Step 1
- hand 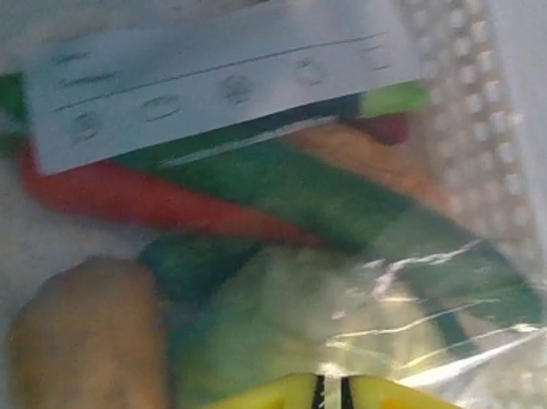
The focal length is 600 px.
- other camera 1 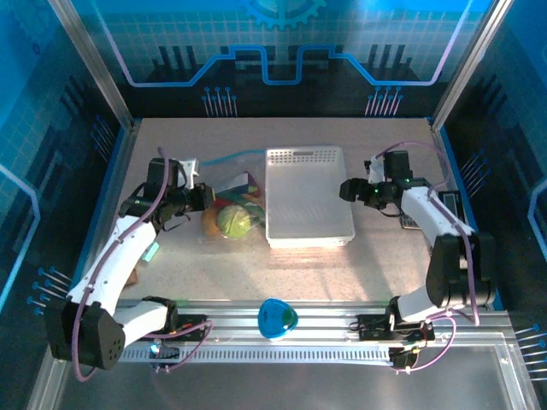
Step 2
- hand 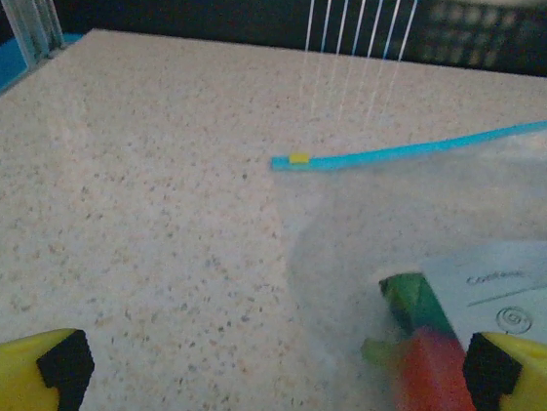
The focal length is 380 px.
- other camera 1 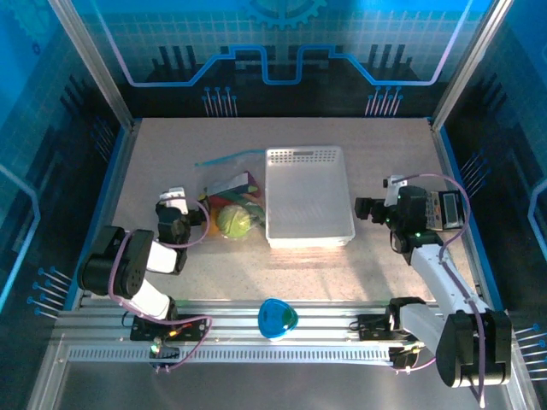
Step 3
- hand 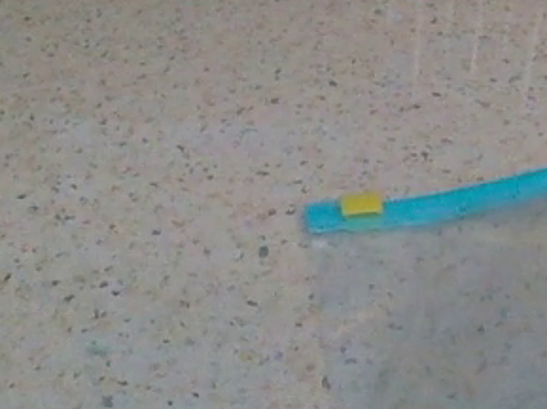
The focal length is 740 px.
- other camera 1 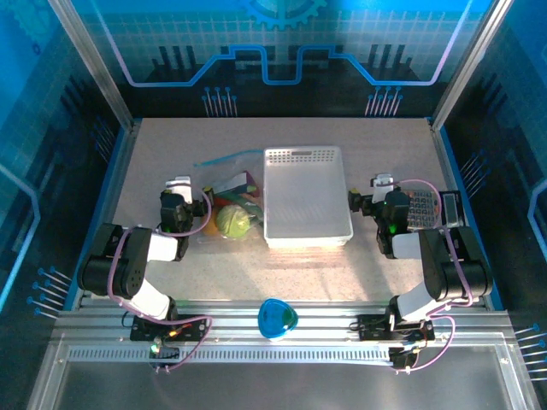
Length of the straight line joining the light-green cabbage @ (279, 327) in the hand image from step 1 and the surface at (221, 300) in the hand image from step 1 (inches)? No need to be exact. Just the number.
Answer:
1
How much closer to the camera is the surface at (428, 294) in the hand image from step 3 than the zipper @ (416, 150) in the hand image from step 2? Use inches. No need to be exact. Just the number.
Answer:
3
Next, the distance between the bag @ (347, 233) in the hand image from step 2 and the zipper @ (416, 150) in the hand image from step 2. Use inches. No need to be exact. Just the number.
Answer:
5
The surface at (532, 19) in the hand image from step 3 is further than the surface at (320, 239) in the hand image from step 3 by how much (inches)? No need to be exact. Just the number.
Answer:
4
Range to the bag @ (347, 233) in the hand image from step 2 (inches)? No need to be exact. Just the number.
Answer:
9
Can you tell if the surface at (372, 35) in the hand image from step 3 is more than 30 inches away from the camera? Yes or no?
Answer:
no
